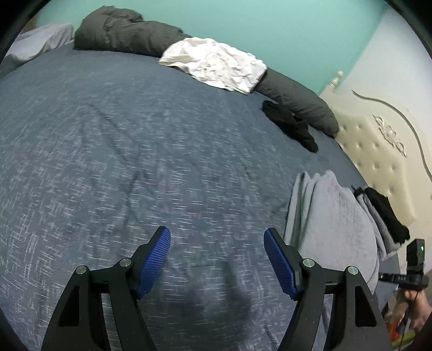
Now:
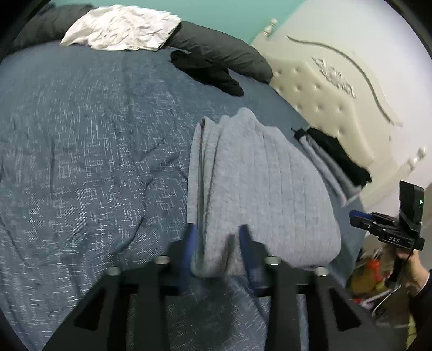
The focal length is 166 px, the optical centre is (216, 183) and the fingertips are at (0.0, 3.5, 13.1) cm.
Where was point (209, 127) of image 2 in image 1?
[306, 181]
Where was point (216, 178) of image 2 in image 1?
[309, 222]
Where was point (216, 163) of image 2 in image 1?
[310, 210]
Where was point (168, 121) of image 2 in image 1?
[277, 173]
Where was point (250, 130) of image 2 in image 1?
[332, 188]
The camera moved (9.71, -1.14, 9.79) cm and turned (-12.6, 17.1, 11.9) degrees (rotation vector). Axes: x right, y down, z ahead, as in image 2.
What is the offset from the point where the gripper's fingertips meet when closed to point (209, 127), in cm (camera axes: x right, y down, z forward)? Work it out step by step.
Match in image 1: (306, 181)
Lens distortion: too large to triangulate
Estimated depth ≈ 25.2 cm
Right of the camera ≈ -1.2 cm
Down from the camera ≈ -8.9 cm
From the fingertips = (right, down, depth) - fingertips = (-1.2, -8.9, 25.2) - (0.0, 3.5, 13.1) = (-1.2, -12.4, 12.1) cm
Between the fingers? no
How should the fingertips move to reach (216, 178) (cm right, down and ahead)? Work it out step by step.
Match in image 1: (309, 222)
Lens distortion: too large to triangulate
Estimated depth ≈ 17.5 cm
Right of the camera = (x - centre x) × depth / focal length = (216 - 216) × 17.5 / 166 = 0.0 cm
Down from the camera = (y - centre y) × depth / focal length = (178 - 183) × 17.5 / 166 = -0.5 cm
From the fingertips = (right, down, depth) - fingertips = (0.0, -0.5, 17.5) - (0.0, 3.5, 13.1) = (0.0, -4.0, 4.4) cm
Between the fingers? no
